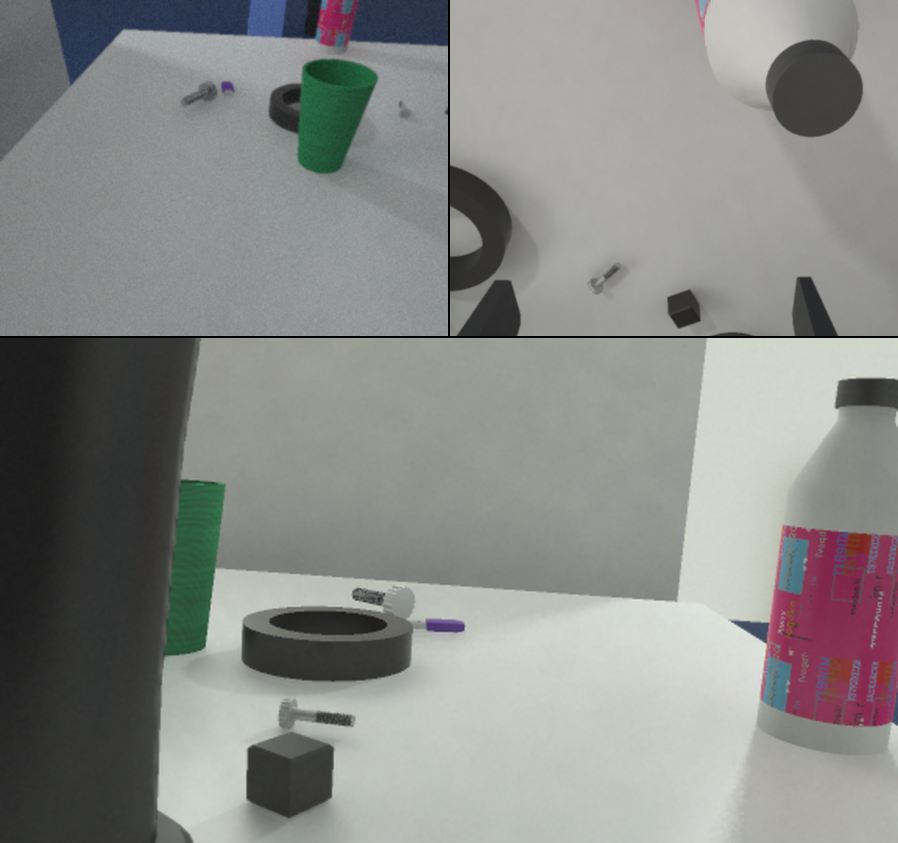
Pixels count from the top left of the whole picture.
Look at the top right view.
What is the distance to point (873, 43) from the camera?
348 millimetres

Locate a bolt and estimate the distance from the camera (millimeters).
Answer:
(598, 283), 445 millimeters

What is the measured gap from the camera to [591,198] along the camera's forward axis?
40.9 cm

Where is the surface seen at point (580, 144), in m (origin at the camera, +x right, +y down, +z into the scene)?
(-0.069, -0.017, 0.384)

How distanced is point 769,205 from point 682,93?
0.123 metres

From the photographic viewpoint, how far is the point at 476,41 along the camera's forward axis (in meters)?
0.341

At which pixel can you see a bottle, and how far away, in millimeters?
[779,34], 181 millimeters

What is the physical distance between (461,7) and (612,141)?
13.0 cm

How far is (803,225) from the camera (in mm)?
431

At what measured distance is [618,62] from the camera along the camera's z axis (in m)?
0.351

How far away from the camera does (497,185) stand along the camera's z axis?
1.315 feet

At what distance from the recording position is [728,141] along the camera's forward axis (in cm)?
38.6

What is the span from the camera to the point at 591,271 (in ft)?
1.480

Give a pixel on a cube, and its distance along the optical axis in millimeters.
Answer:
(684, 309), 449 millimeters

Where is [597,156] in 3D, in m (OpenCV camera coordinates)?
(-0.057, -0.008, 0.390)
